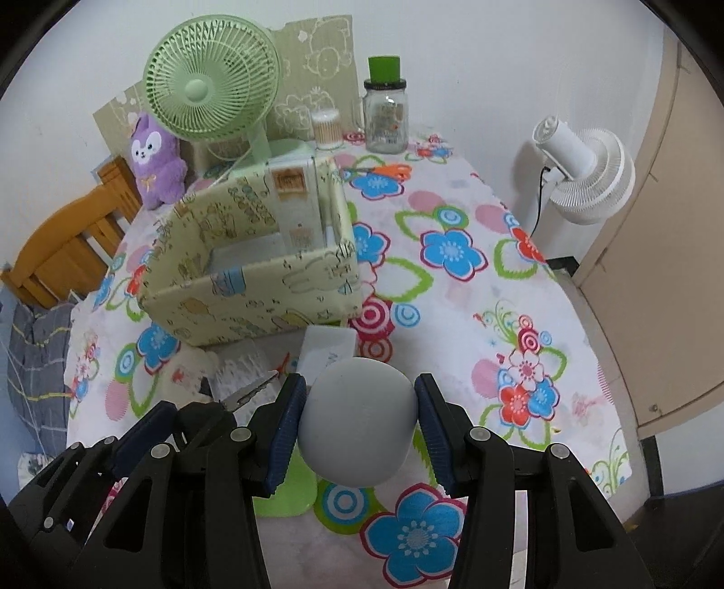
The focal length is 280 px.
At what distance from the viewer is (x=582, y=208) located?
1.509 ft

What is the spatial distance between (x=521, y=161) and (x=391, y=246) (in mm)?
639

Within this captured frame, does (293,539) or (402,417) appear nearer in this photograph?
(402,417)

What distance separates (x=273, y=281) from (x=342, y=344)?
0.077 meters

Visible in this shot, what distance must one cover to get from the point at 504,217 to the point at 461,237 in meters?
0.091

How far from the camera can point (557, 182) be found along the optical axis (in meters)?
0.512

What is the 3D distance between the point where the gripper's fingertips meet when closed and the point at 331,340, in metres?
0.108

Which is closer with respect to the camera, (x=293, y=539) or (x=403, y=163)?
(x=293, y=539)

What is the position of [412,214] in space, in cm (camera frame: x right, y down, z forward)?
(6.8, -12.6, 34.9)

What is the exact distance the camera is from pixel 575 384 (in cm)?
21.0

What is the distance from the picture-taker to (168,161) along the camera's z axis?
397 millimetres

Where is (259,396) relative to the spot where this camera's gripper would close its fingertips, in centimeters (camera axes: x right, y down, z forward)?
(-8.5, 3.5, 8.6)

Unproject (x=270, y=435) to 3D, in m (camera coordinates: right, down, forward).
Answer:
(-0.027, 0.038, 0.077)

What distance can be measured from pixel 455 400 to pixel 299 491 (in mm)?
150

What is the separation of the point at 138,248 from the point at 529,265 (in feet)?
2.057

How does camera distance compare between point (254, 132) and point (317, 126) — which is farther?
point (317, 126)

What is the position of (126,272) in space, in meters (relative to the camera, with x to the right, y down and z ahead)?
(-0.407, -0.066, 0.357)

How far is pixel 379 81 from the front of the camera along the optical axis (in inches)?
13.34

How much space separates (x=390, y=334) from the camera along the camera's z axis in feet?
0.854

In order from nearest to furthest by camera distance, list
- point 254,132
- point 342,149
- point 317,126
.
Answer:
point 254,132 < point 317,126 < point 342,149

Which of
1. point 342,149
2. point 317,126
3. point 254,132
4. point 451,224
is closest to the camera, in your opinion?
point 451,224

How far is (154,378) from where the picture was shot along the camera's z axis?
0.251m

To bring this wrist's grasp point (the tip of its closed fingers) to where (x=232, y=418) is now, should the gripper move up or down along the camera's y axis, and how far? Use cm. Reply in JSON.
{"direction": "down", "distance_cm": 1.9}

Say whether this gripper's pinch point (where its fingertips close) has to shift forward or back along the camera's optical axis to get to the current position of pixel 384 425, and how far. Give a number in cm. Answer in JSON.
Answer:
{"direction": "back", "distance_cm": 2.8}

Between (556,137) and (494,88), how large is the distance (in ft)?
0.621

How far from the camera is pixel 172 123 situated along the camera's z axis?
0.268 m

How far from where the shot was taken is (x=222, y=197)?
0.907 feet
